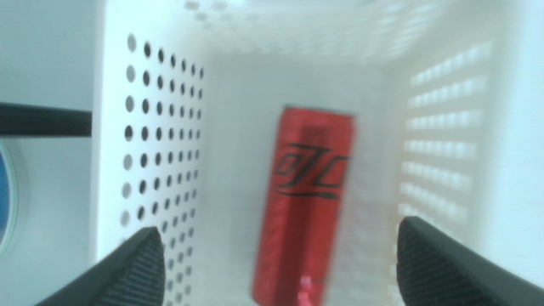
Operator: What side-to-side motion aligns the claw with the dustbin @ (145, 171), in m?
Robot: left 0.072 meters
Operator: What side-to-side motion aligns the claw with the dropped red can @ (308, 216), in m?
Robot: right 0.017 meters
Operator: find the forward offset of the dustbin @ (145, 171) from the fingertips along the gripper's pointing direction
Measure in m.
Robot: 0.090 meters
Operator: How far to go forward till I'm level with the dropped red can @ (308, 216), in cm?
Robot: 9.4 centimeters
